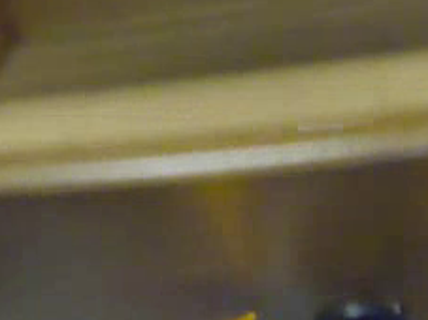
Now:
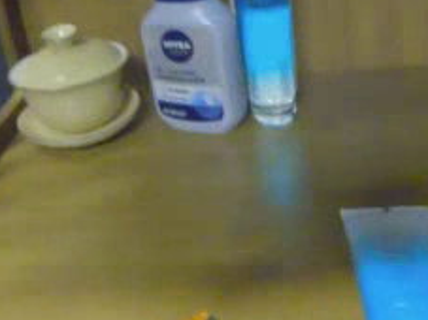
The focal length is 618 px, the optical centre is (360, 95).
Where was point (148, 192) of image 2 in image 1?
out of view
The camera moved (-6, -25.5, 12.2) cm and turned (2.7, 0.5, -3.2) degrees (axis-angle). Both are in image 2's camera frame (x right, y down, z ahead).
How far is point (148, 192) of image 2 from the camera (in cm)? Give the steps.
Match in image 1: out of view, so can't triangulate
Depth ≈ 34.3 cm
